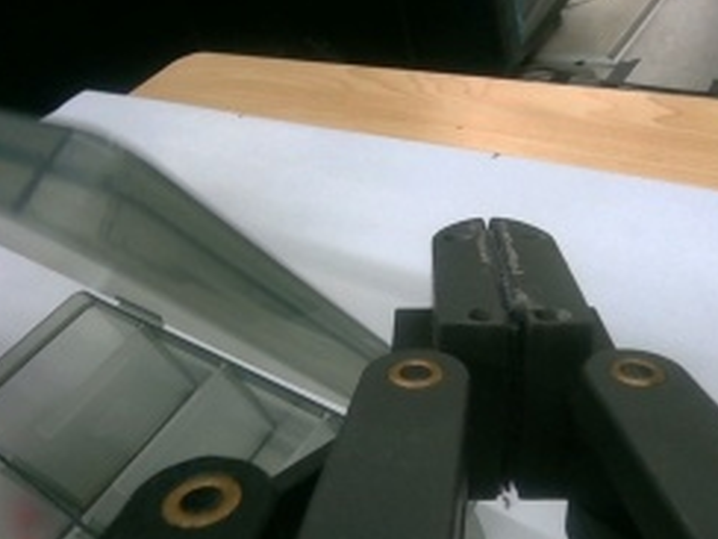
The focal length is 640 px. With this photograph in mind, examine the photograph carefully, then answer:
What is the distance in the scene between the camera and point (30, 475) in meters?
0.224

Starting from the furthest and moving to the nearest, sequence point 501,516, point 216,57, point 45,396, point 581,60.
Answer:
point 581,60, point 216,57, point 45,396, point 501,516

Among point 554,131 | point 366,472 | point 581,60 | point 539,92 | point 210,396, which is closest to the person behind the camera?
point 366,472

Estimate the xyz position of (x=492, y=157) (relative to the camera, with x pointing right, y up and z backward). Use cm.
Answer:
(7.1, 5.9, -33.1)

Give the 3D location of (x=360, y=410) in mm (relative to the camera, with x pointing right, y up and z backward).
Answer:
(0, -15, -69)

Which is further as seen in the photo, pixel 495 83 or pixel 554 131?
pixel 495 83

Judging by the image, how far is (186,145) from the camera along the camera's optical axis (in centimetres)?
44.2

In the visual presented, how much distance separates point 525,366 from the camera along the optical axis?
3.14 inches

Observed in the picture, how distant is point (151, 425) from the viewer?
251 millimetres

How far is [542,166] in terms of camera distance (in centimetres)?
31.3

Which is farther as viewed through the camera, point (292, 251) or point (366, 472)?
point (292, 251)

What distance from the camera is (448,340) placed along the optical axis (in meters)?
0.082

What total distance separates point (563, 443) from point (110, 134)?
477 millimetres

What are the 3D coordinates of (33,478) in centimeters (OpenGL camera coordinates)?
(-10.7, -7.0, -22.5)

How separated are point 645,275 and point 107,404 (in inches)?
8.21

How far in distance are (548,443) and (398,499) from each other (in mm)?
34

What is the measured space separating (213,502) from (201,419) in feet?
0.519

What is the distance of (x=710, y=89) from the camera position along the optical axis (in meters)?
1.452

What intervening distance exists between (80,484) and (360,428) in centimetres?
20.2

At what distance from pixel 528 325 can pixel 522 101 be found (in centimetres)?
35.0

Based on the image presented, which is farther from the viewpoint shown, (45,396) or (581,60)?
(581,60)

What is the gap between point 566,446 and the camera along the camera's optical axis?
0.267 feet

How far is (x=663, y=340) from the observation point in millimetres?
220
